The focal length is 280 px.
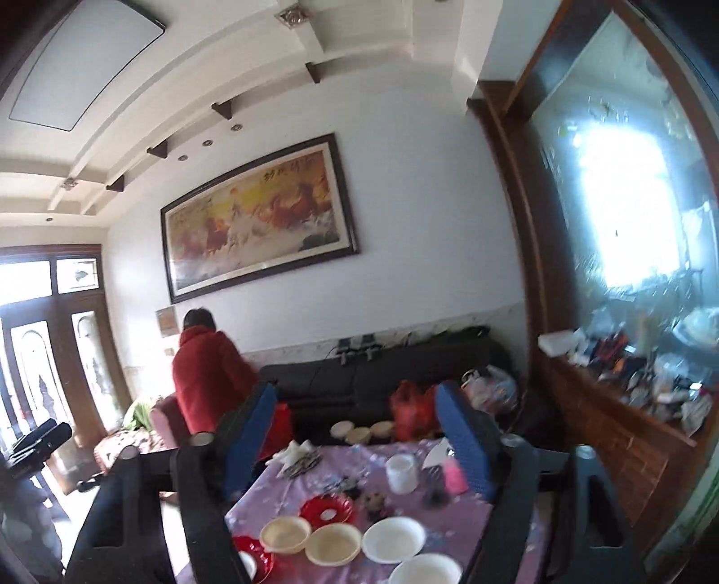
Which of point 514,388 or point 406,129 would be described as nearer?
point 514,388

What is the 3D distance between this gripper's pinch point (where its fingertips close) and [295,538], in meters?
0.781

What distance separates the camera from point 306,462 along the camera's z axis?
0.943 meters

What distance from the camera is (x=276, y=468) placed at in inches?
36.91

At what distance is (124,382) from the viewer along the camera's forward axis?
2.566 meters

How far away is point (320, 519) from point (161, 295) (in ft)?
8.811

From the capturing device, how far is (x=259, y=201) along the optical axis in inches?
81.00

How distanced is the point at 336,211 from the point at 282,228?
45.5cm

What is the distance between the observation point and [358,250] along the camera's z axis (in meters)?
1.984

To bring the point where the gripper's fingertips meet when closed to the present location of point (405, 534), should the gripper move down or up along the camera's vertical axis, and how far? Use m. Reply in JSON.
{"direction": "down", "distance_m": 0.552}

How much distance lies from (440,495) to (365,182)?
1972 millimetres

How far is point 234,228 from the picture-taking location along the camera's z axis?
212.6 centimetres

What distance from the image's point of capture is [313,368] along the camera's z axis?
2.007 metres

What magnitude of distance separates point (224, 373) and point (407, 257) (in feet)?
4.666

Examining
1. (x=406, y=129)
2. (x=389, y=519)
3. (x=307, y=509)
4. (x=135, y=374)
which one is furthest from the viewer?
(x=135, y=374)

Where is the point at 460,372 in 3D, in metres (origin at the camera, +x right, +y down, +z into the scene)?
(0.687, 0.404, 1.669)

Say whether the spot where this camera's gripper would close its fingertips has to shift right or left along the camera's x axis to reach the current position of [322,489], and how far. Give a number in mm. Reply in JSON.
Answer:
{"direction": "left", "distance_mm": 113}

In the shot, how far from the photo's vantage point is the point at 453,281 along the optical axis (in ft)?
6.260

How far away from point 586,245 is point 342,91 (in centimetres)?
206.9

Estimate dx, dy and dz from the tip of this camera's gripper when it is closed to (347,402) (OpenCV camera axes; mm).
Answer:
(-53, 602, 1708)

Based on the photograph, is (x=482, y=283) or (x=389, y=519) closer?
(x=389, y=519)

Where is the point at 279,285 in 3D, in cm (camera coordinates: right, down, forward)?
(-59.7, -19.1, 213.0)

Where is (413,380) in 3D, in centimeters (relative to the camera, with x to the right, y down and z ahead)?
(38.1, 46.4, 174.1)

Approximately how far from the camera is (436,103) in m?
1.725

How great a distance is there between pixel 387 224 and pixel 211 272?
156.9cm

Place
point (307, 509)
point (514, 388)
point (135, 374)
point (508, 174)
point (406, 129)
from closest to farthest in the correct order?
point (307, 509) < point (514, 388) < point (508, 174) < point (406, 129) < point (135, 374)

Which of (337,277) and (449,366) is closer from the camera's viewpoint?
(449,366)
